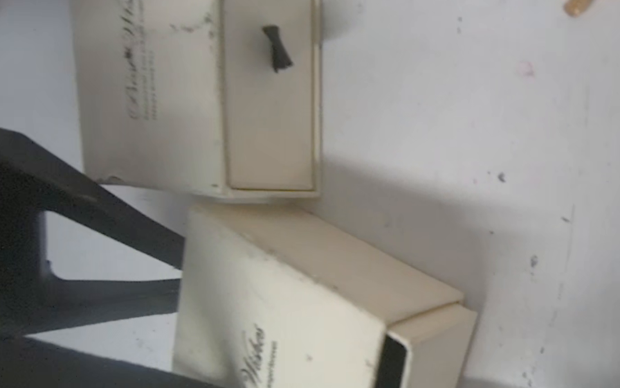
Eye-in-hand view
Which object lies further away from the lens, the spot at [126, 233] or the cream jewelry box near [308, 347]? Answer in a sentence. Comparing the cream jewelry box near [308, 347] and the spot at [126, 233], the more distant object is the spot at [126, 233].
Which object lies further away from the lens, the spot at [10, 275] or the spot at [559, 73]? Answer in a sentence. Comparing the spot at [559, 73] and the spot at [10, 275], the more distant object is the spot at [10, 275].
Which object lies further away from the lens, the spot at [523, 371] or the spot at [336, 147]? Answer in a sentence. Comparing the spot at [336, 147] and the spot at [523, 371], the more distant object is the spot at [336, 147].
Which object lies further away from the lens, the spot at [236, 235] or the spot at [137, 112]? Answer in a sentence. Comparing the spot at [137, 112] and the spot at [236, 235], the more distant object is the spot at [137, 112].
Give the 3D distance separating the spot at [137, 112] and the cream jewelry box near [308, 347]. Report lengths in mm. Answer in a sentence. distance from the spot at [137, 112] to the cream jewelry box near [308, 347] is roughly 91 millimetres
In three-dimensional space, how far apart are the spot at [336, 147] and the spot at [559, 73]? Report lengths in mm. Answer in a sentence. Measured point to point, the spot at [336, 147] and the spot at [559, 73] are 70 millimetres apart.
